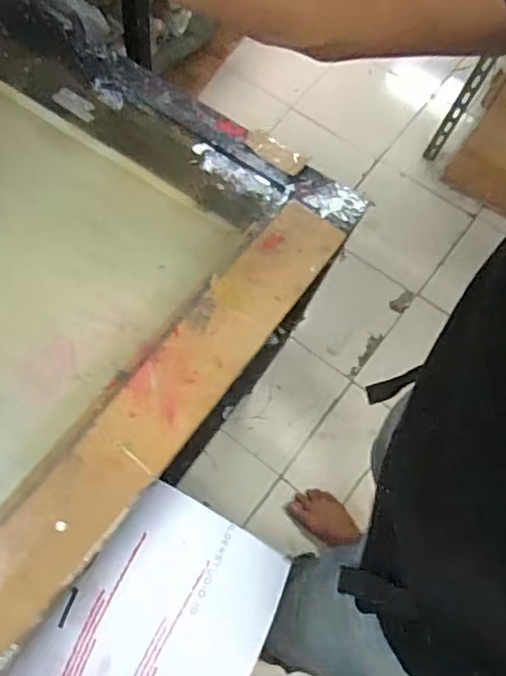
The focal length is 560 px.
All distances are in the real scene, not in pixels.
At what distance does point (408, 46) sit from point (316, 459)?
3.628 feet

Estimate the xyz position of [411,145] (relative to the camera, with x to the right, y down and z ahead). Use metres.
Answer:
(0.400, -0.518, 1.624)

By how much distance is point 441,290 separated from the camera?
152.9 cm

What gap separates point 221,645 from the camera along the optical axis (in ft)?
1.827

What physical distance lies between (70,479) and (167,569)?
15.1 centimetres

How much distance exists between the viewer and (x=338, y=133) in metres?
1.659

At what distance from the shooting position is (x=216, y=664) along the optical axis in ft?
1.809

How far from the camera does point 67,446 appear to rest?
0.520 meters

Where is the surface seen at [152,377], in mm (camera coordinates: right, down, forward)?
(-106, 40, 552)

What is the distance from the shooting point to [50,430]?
1.804 feet

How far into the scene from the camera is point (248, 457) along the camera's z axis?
130.3 centimetres

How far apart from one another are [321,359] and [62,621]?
3.179 ft

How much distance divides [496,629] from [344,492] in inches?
34.11

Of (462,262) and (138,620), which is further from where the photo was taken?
(462,262)

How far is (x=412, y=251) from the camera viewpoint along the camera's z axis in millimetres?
1562

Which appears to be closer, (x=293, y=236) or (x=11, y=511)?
(x=11, y=511)

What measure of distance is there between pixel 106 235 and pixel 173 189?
9.7 centimetres

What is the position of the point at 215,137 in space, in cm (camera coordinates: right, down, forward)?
(-5.1, -23.3, 65.9)

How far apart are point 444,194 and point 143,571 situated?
138.0 cm

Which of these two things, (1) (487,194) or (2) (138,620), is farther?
(1) (487,194)

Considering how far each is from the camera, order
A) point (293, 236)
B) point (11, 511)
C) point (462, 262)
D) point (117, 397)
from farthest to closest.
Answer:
point (462, 262), point (293, 236), point (117, 397), point (11, 511)

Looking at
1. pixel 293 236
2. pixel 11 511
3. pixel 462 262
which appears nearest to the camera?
pixel 11 511

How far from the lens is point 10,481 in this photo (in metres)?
0.519
